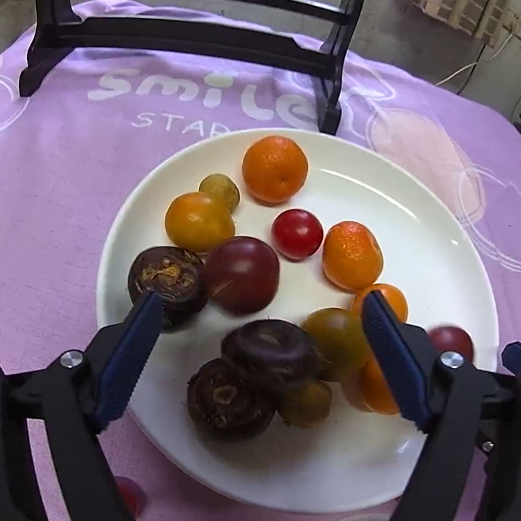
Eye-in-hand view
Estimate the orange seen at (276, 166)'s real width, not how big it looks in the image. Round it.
4 cm.
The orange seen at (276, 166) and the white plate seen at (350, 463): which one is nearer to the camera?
The white plate.
